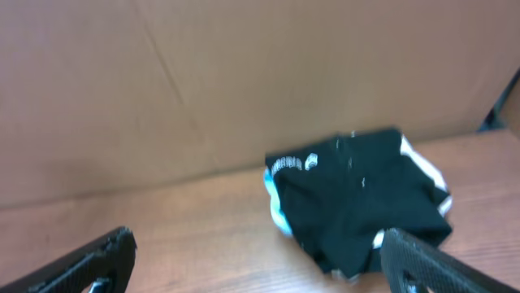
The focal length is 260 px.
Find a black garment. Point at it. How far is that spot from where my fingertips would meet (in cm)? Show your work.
Where the fingertips would meet: pixel (257, 242), depth ≈ 9.5 cm
Black garment: pixel (366, 192), depth ≈ 39.1 cm
Ahead = object depth - fingertip depth = 39.1 - 9.5 = 29.6 cm
Right of the fingertips ≈ 16.2 cm
Down from the fingertips ≈ 3.5 cm
Straight-line distance = √(ahead² + right² + down²) = √(29.6² + 16.2² + 3.5²) = 33.9 cm
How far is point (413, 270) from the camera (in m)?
0.077
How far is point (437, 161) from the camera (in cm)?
58.3
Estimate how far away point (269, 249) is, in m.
0.523
